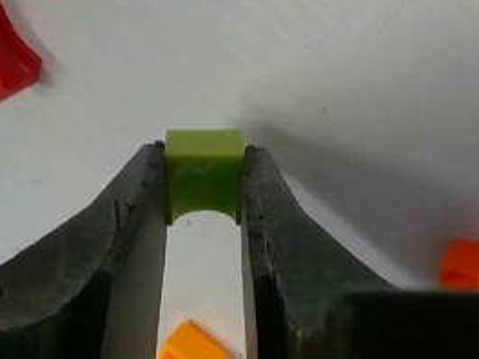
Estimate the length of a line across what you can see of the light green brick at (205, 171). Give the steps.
Actual size: about 1.7 cm
Edges: (205, 129), (205, 211)
Size in pixels = 211 - 129 = 82 px
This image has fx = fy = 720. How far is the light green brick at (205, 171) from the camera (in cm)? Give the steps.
Depth = focal length * actual size / size in pixels = 720 * 1.7 / 82 = 14.9 cm
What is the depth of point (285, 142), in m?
0.16
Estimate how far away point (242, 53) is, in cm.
15.4
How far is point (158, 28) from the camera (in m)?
0.16
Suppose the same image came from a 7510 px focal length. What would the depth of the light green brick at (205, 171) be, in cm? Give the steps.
Depth = focal length * actual size / size in pixels = 7510 * 1.7 / 82 = 155.7 cm
